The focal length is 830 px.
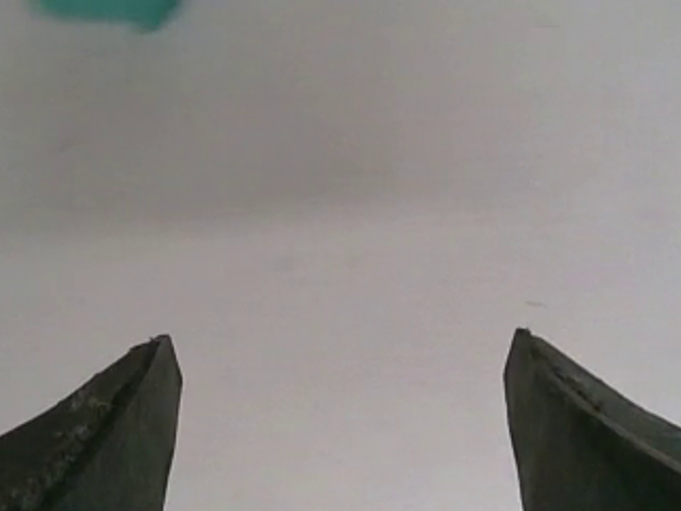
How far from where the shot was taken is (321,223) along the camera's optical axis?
0.279 m

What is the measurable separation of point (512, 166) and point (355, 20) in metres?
0.073

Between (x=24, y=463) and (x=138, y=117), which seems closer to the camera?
(x=24, y=463)

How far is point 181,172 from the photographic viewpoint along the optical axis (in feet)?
0.911

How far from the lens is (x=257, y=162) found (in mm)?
279

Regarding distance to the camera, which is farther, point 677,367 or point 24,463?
point 677,367

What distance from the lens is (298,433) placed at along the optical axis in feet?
0.907

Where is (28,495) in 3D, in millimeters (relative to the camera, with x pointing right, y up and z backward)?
(-31, -24, -81)

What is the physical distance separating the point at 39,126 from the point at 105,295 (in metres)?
0.062

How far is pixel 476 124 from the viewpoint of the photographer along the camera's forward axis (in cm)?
28.2

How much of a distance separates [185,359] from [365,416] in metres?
0.063

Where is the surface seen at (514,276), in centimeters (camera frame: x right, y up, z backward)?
(5.8, -0.7, -28.1)

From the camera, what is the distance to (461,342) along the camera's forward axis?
28.0 cm

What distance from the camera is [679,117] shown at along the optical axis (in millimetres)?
285

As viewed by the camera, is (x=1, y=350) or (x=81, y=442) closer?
(x=81, y=442)

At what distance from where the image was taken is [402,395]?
27.8 centimetres

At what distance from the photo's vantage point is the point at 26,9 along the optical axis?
0.910 feet

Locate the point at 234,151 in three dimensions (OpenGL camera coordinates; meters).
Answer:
(-0.036, 0.035, -0.279)

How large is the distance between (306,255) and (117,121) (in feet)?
0.258

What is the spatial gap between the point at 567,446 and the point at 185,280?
0.192 metres

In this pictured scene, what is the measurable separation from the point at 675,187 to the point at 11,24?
0.233 m
